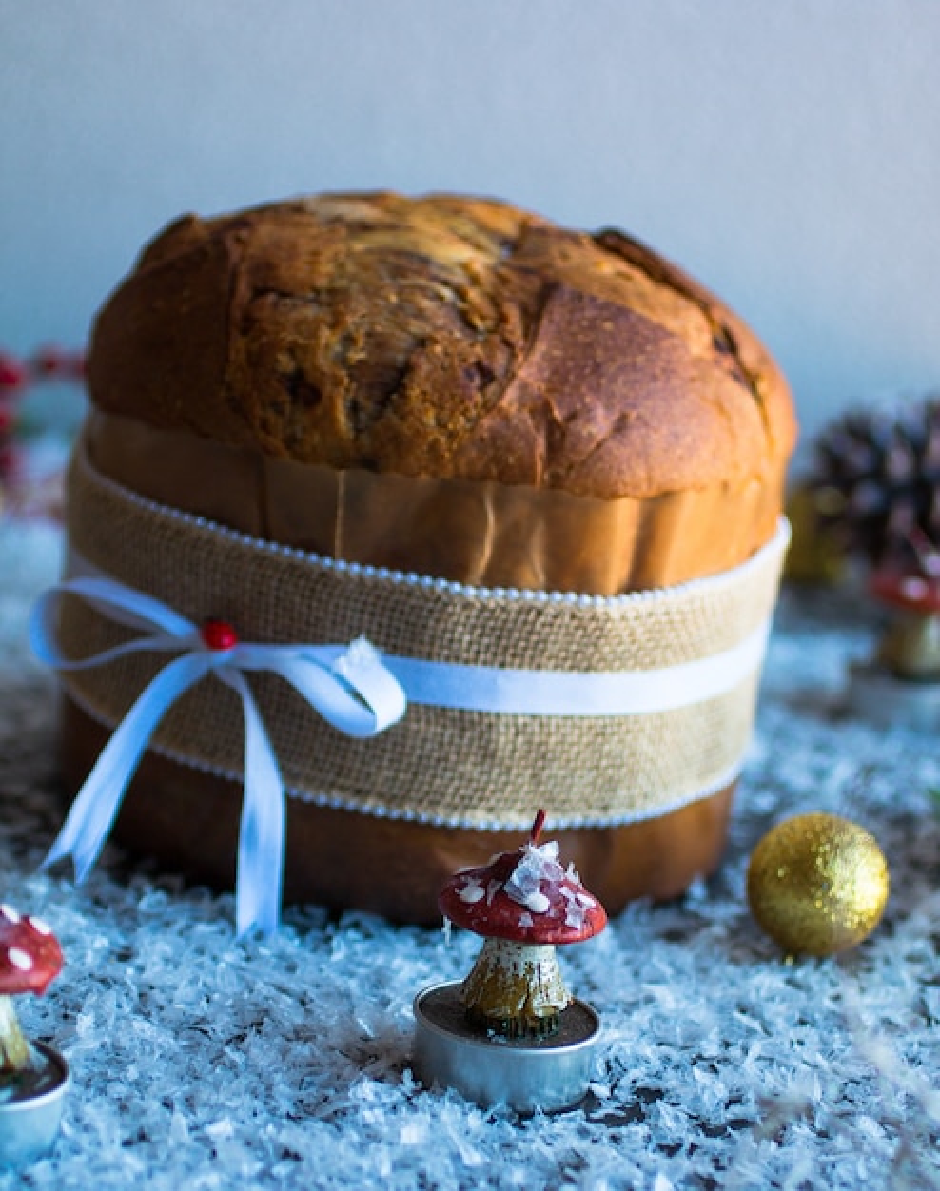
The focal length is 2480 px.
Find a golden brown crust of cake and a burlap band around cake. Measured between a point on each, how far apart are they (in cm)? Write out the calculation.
Golden brown crust of cake: pixel (444, 347), depth ≈ 54.4 cm
Burlap band around cake: pixel (425, 632), depth ≈ 54.3 cm
Gap in the image plane ≈ 6.3 cm
Depth gap = 54.4 − 54.3 = 0.1 cm
Straight-line distance = √(gap in the image plane² + depth gap²) = √(6.3² + 0.1²) = 6.3 cm
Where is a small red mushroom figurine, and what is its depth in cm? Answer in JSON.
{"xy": [520, 935], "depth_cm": 47.8}
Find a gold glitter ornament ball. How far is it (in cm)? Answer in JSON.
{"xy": [817, 883], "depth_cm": 56.0}
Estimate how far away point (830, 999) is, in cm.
55.2
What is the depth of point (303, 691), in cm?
54.1
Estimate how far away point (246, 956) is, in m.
0.545
